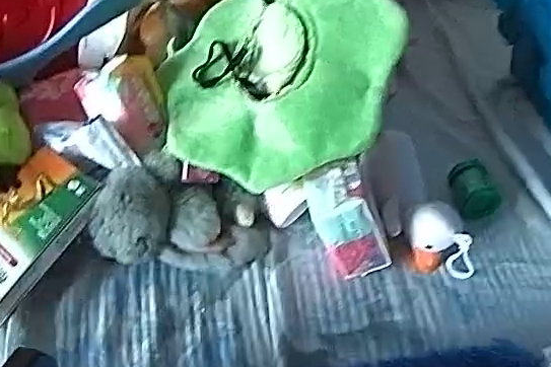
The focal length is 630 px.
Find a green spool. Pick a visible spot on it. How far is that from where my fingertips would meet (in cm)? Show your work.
Where the fingertips would meet: at (312, 339), depth ≈ 13.1 cm
Green spool: at (475, 192), depth ≈ 55.5 cm
Forward = object depth - fingertip depth = 55.5 - 13.1 = 42.4 cm
Right of the fingertips ≈ 14.7 cm
Down from the fingertips ≈ -2.1 cm
Straight-line distance = √(forward² + right² + down²) = √(42.4² + 14.7² + (-2.1)²) = 44.9 cm
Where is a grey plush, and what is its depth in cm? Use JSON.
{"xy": [153, 217], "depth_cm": 47.1}
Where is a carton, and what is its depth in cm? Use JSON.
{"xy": [21, 237], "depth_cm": 45.1}
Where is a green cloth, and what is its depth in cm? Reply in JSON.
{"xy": [285, 75], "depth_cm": 46.7}
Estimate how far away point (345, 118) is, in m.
0.46
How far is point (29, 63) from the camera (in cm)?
52.4
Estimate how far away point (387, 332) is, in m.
0.47
